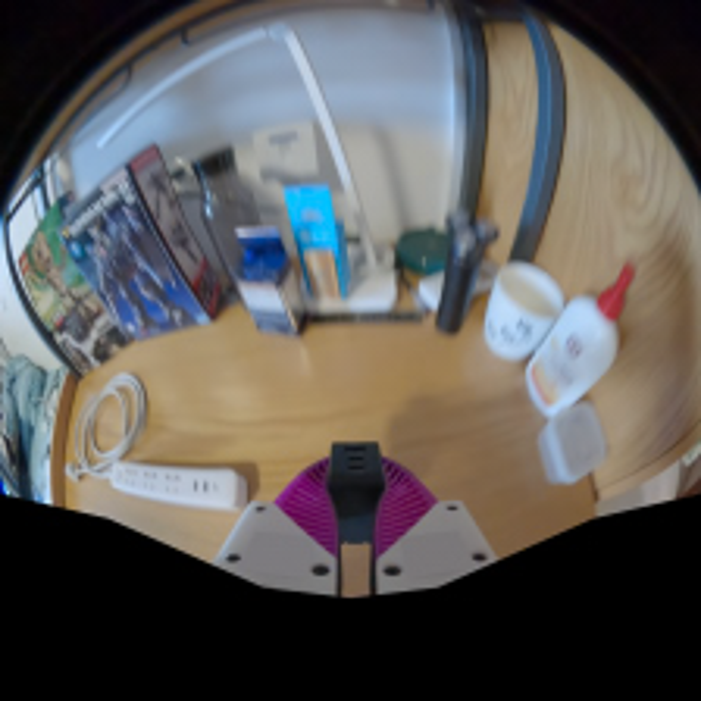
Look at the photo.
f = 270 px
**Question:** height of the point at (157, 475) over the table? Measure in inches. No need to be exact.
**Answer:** 1

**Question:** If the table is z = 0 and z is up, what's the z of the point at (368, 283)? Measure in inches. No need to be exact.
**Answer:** 1

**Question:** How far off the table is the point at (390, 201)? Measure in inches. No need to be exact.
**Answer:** 3

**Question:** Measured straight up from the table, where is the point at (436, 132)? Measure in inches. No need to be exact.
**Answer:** 8

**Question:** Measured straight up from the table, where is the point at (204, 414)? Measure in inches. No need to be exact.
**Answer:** 0

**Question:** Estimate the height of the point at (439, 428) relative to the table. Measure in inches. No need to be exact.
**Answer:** 0

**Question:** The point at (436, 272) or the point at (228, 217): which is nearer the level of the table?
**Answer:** point at (436, 272)

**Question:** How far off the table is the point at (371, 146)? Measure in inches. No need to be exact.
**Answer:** 7

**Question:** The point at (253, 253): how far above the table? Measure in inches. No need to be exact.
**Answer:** 5

